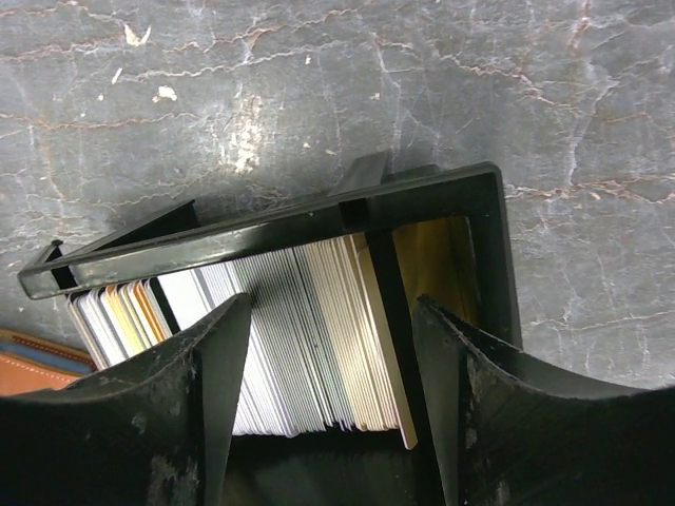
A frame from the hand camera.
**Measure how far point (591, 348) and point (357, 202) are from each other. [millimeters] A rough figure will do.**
154 mm.

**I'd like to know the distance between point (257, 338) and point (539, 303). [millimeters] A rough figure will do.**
125 mm.

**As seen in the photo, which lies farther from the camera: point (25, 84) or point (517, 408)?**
Point (25, 84).

